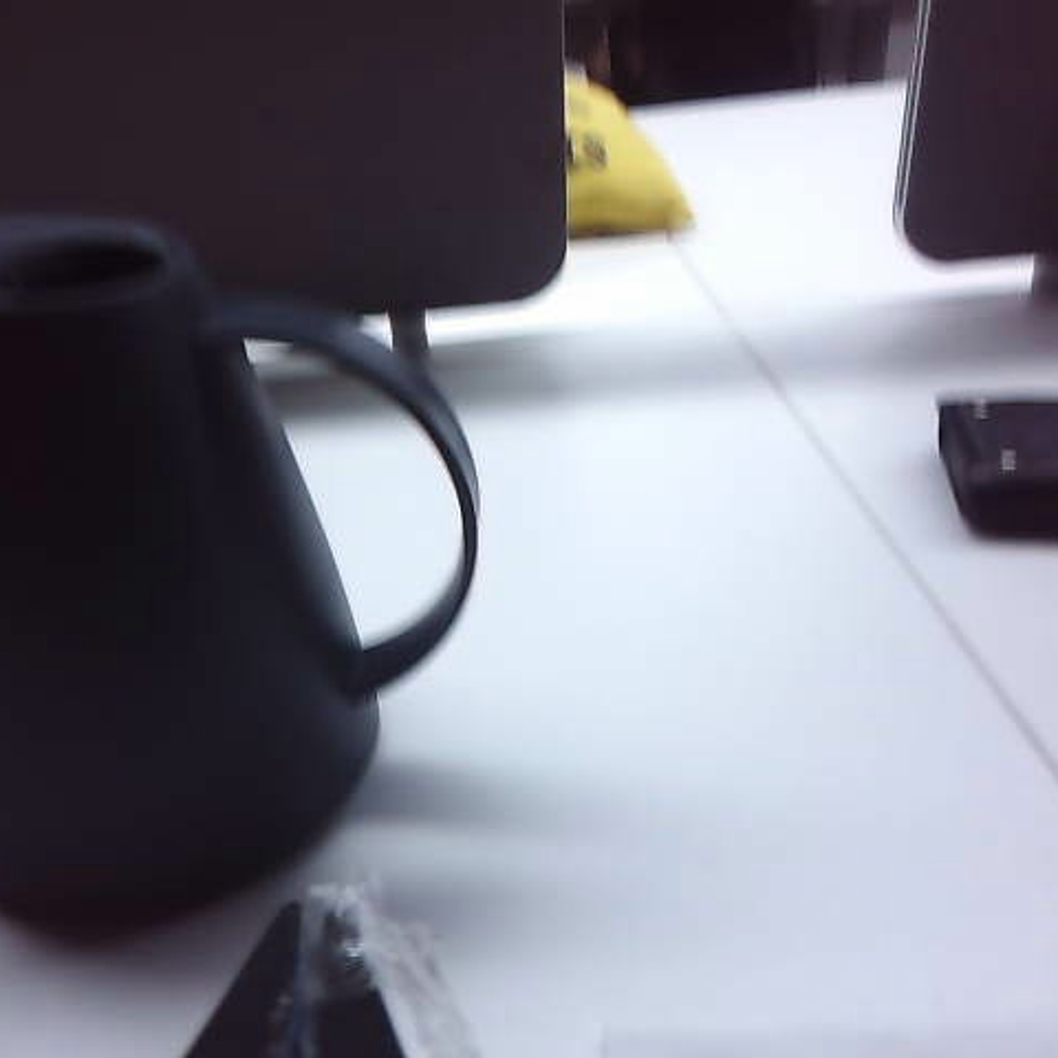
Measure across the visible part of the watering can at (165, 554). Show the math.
Actual size: about 19.3 cm
Edges: (142, 226), (190, 910)
Apparent size = sqrt((190 - 142)^2 + (910 - 226)^2) = 686 px
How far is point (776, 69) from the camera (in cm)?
293.0
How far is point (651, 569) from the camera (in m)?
0.41
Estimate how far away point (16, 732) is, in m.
0.26
